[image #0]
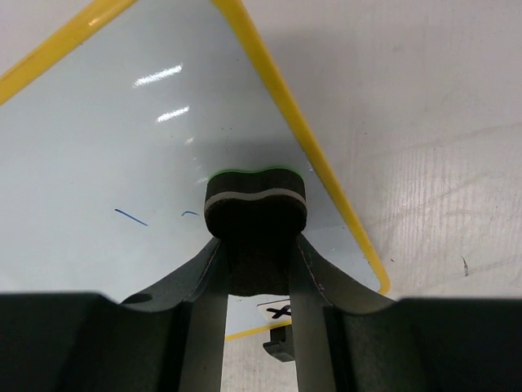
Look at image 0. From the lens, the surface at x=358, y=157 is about 218 millimeters away.
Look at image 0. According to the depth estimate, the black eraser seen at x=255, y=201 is 115 millimeters from the camera.
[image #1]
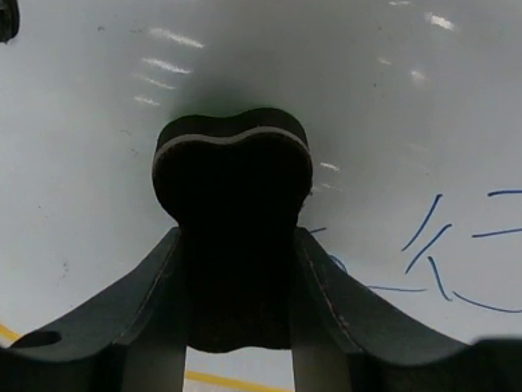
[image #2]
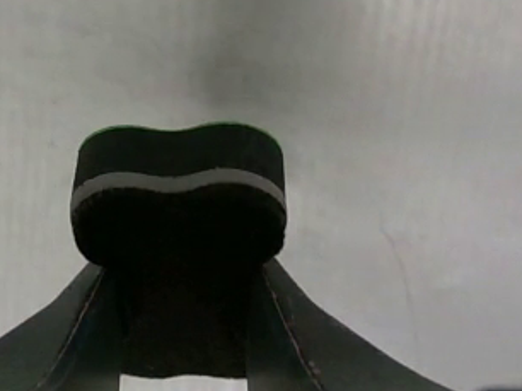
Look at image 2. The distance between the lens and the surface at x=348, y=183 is 213 millimeters.
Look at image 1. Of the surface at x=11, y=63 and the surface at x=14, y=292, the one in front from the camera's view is the surface at x=11, y=63.
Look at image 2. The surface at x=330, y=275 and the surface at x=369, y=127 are 52 millimeters apart.
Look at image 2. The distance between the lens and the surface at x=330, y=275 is 226 millimeters.
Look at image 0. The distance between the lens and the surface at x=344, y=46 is 210 millimeters.
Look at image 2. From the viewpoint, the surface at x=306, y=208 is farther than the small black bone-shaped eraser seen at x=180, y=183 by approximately 102 millimeters.
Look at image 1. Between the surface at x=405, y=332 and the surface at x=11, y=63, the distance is 118 millimeters.
